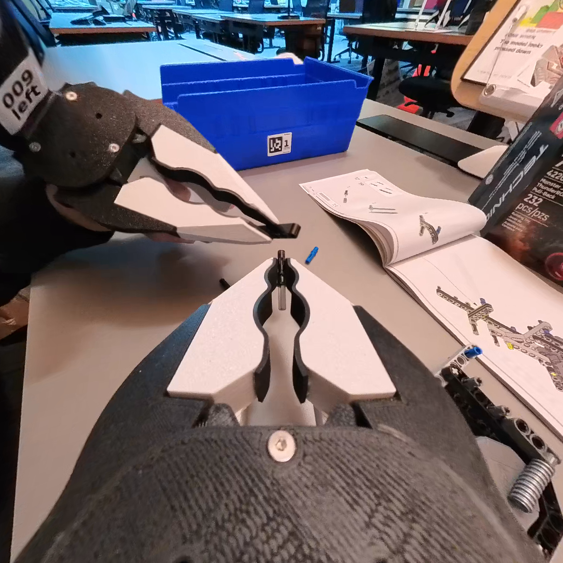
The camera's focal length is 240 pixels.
**Question:** Given 400 cm, is pixel (149, 30) nearer the camera than that? Write 1 for yes and 0 for no.
**Answer:** 1

**Question:** I'm wondering how far the instruction booklet near (427, 243) is from pixel (179, 69).
**Answer:** It's about 48.7 cm.

**Question:** farther from camera: the loose blue pin near (311, 254) or pixel (132, 52)?
**Answer:** Looks like pixel (132, 52).

